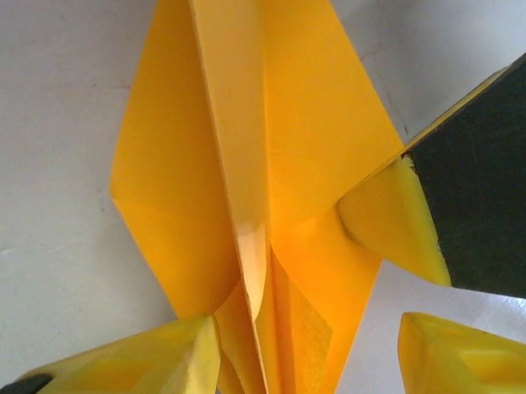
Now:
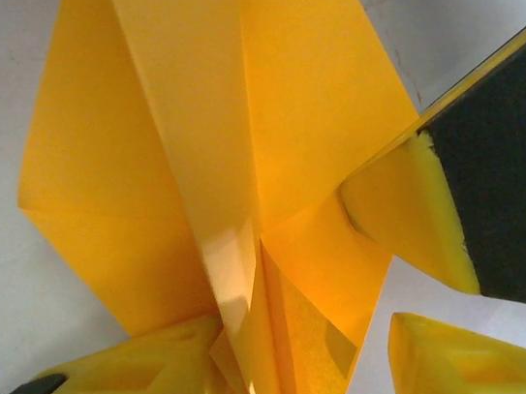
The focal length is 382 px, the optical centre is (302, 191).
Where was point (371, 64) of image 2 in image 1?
[367, 101]
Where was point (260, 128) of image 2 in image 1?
[276, 148]
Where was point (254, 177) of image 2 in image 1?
[270, 188]
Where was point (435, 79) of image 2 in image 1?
[419, 116]
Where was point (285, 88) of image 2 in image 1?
[297, 118]
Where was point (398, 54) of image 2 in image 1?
[389, 95]
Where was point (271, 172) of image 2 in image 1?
[284, 185]
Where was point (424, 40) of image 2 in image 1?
[410, 84]
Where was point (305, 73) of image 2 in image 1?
[314, 106]
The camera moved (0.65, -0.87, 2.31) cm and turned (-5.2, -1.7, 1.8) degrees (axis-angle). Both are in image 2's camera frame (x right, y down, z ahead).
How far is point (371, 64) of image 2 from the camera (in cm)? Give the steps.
Same point in image 1: (367, 101)
Lens distortion: small
With the camera's turn undone = (367, 101) rotated by (5.2, 1.7, -1.8) degrees = (377, 61)
Disparity in x = 377 - 371 = 6 px, too small to triangulate
Depth ~ 12.1 cm
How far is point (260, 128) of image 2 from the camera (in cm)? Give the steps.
Same point in image 1: (276, 148)
Lens distortion: small
With the camera's turn undone = (276, 148) rotated by (5.2, 1.7, -1.8) degrees = (285, 113)
Disparity in x = 285 - 260 = 25 px
Pixels from centre = 285 - 302 = -17 px
Depth = (focal length * move right - pixels from centre * move ahead) / disparity = (382 * 0.65 - (-17) * 2.31) / 25 = (248.3 - (-39.27)) / 25 = 287.57 / 25 = 11.5 cm
